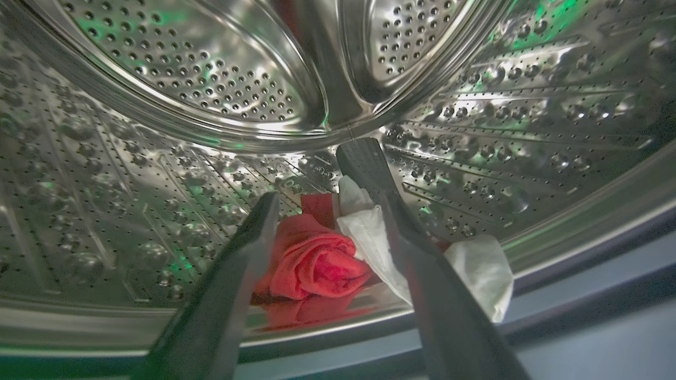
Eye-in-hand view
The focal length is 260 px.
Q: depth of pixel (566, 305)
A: 13.5 cm
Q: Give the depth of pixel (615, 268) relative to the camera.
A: 12.5 cm
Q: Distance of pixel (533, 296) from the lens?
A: 14.7 cm
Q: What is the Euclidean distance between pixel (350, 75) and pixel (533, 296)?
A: 33.0 cm
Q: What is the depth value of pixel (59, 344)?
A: 10.4 cm
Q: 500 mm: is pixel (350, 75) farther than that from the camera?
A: no
